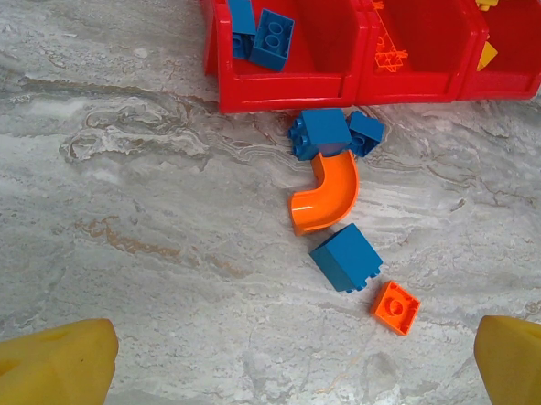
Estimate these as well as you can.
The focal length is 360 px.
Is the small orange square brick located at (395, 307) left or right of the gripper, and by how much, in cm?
8 centimetres to the right.
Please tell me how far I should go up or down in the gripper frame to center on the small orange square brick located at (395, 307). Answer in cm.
It's 13 centimetres down.
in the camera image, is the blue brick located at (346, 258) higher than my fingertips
Yes.
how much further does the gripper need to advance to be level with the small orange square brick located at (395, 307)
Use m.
Looks like 0.16 metres.
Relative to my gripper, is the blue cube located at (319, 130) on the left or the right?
Right, as far as I can tell.
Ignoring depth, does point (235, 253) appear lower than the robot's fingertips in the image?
No.
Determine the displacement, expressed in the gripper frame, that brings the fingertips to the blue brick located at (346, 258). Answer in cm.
Shift 4 centimetres to the right, 8 centimetres down and 15 centimetres forward.
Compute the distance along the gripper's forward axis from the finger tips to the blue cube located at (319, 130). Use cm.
It's 22 centimetres.
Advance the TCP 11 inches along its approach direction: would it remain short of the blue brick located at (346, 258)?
no
